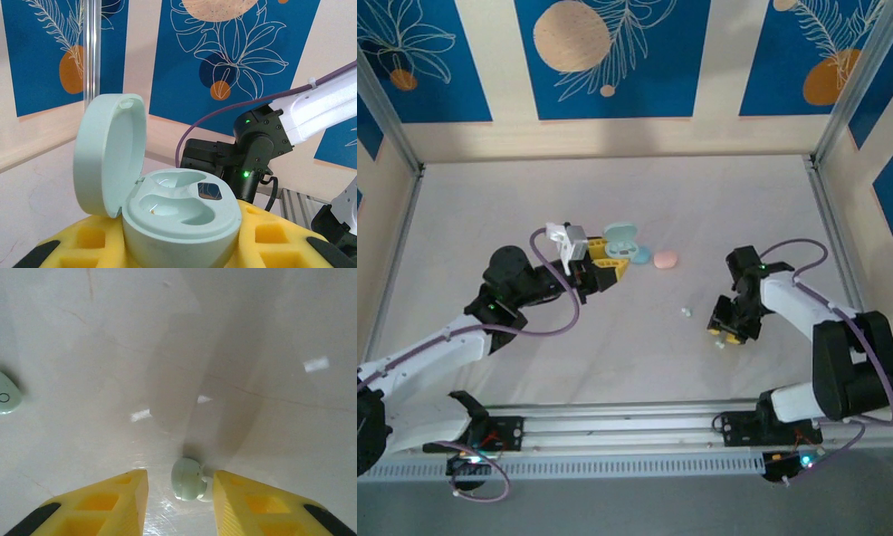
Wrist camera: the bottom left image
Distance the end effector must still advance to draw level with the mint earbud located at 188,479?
0.6 centimetres
